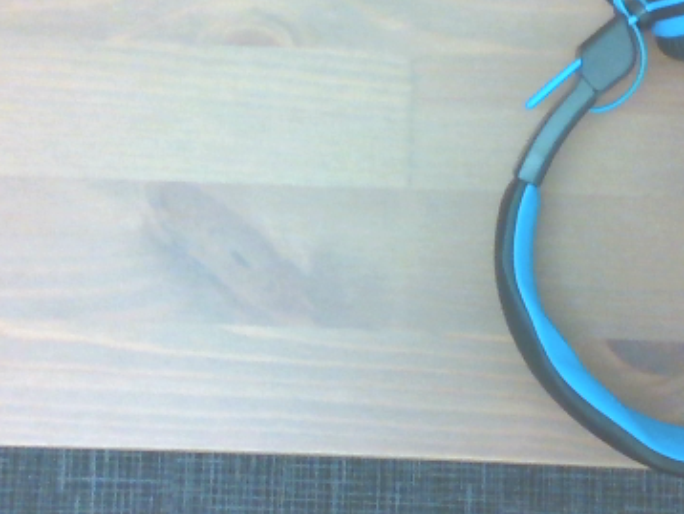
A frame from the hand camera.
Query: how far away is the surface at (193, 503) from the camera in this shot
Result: 1170 mm
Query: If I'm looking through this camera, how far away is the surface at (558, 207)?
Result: 362 mm
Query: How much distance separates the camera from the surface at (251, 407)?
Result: 368 mm
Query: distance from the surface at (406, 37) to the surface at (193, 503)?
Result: 879 mm
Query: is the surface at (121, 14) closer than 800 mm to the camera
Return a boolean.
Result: True
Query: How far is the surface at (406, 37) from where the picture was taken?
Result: 365 mm
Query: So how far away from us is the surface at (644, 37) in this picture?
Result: 361 mm
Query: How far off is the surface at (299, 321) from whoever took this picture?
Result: 367 mm
